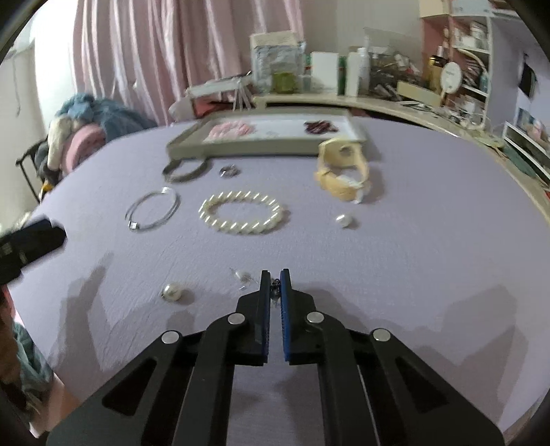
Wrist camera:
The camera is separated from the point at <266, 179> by 240 millimeters.
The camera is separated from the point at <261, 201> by 207 millimeters.
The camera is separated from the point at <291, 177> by 242 millimeters.
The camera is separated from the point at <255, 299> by 90 millimeters.
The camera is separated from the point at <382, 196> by 206 millimeters.
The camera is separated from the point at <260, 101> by 708 millimeters.
